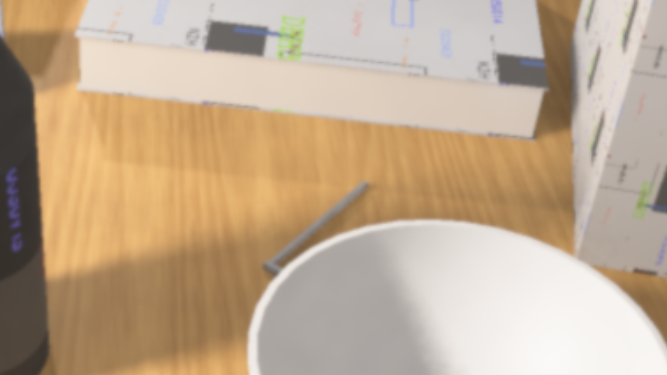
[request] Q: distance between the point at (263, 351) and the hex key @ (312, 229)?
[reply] around 13.5 cm
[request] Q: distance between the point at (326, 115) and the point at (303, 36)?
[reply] around 4.3 cm
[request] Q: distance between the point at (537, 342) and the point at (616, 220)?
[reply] around 9.2 cm
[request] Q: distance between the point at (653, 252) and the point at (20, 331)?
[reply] around 28.9 cm
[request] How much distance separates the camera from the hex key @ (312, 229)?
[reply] around 60.0 cm
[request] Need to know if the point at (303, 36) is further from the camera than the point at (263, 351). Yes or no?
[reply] yes
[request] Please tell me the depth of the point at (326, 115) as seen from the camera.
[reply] around 68.0 cm
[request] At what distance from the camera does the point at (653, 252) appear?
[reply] around 59.5 cm
